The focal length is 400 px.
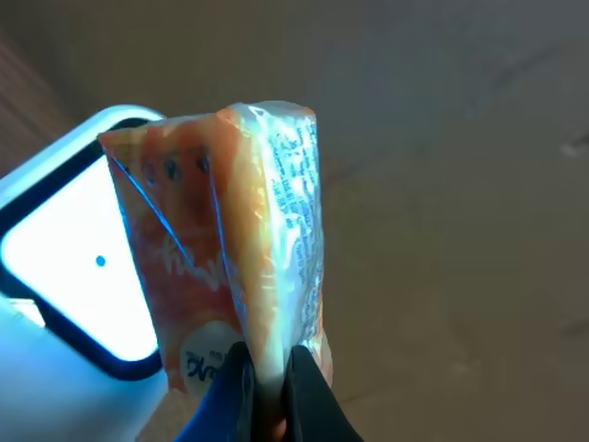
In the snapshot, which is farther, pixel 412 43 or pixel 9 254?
pixel 412 43

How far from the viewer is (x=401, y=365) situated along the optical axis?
0.278 m

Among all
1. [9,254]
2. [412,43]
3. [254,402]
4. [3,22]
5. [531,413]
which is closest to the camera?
[254,402]

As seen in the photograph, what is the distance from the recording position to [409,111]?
20.9 centimetres

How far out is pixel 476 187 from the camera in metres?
0.214

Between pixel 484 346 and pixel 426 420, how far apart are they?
80mm

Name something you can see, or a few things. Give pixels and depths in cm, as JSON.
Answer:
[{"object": "white box-shaped barcode scanner", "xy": [53, 265], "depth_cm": 12.1}, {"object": "crinkled orange plastic packet", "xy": [248, 210], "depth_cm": 7.7}]

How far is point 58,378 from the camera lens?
122 millimetres

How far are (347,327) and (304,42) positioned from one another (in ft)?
0.603

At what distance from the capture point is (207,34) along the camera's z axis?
0.736 feet

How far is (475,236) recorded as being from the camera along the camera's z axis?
22.6cm

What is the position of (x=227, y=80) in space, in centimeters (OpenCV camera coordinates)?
(-3.9, -8.2, 23.2)

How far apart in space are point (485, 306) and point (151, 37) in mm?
257

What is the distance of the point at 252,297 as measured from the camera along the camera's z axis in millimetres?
80

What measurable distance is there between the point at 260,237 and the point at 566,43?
17.9cm

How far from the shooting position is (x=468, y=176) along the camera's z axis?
0.213m

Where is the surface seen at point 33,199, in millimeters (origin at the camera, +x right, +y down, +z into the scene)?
(-82, -7, 121)

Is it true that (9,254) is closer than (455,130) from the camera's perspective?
Yes
